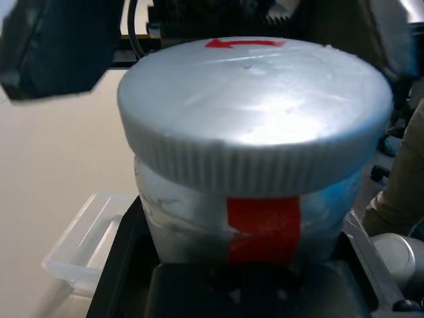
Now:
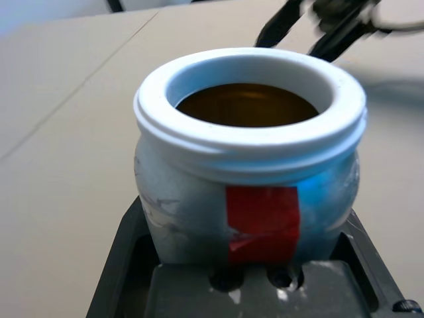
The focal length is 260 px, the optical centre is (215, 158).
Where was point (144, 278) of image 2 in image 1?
on the gripper
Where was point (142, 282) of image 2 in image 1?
on the gripper
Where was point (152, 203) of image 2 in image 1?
on the gripper
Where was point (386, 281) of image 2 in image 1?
on the gripper
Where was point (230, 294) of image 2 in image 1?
on the gripper
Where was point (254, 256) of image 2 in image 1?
on the gripper
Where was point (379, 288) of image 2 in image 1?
on the gripper
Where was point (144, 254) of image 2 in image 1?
on the gripper
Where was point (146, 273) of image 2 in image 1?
on the gripper
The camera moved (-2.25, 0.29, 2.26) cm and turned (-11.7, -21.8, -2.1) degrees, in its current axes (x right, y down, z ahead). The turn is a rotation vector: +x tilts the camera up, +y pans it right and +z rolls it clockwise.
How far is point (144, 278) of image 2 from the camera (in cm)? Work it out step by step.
Same point in image 1: it moves with the camera, so can't triangulate
Estimated depth ≈ 8.0 cm
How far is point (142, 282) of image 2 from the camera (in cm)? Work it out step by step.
Same point in image 1: it moves with the camera, so can't triangulate
Estimated depth ≈ 7.8 cm
